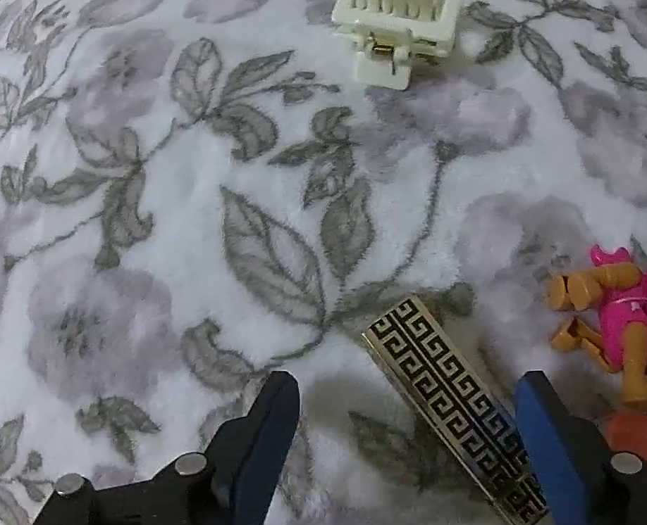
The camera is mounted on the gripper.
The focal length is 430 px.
[request] Tell me whether the surface at (543, 274) is closer to the camera than the surface at (583, 9).
[reply] yes
[request] Please tell me the depth of the surface at (403, 333) as seen from the camera. [millimetres] Number only.
[reply] 121
[request] The surface at (313, 475) is how far from the camera (millimetres)? Number only.
[reply] 123
[request] Please compare the surface at (103, 505) and the surface at (631, 245) and say which is nearer to the camera.
[reply] surface at (103, 505)
